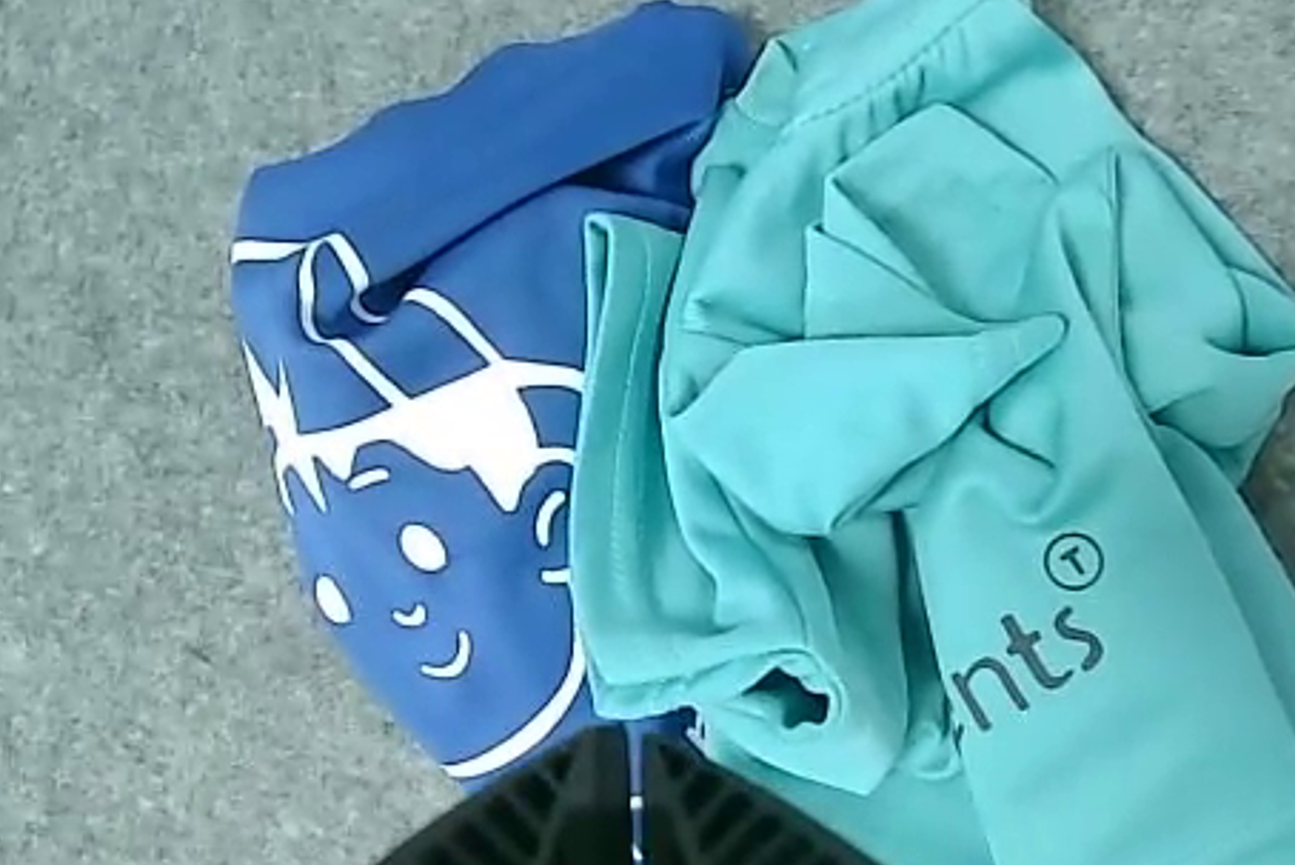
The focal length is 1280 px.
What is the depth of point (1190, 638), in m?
0.246
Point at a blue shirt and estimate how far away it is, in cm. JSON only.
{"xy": [412, 481], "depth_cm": 26.5}
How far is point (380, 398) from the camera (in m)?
0.259
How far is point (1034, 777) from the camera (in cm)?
25.7
